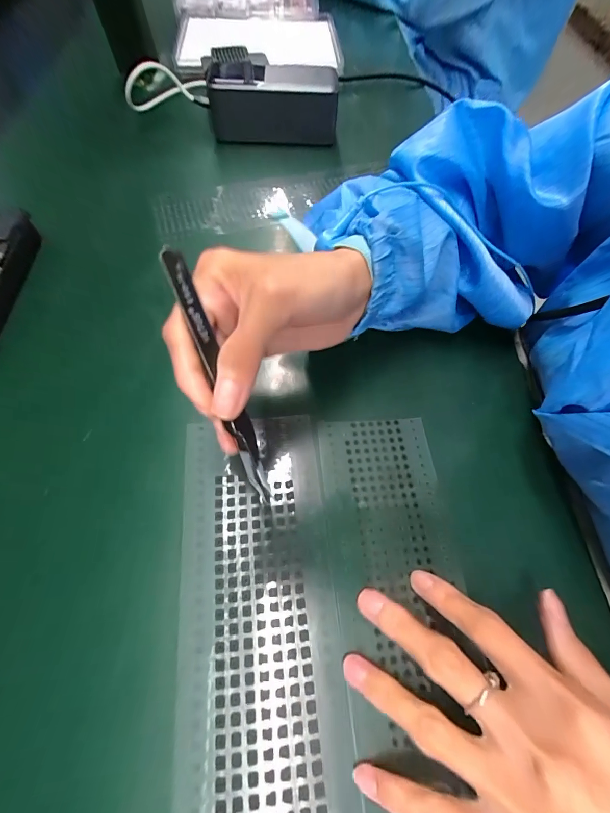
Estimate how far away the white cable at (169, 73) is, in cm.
33.9
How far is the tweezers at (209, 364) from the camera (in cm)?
14.6
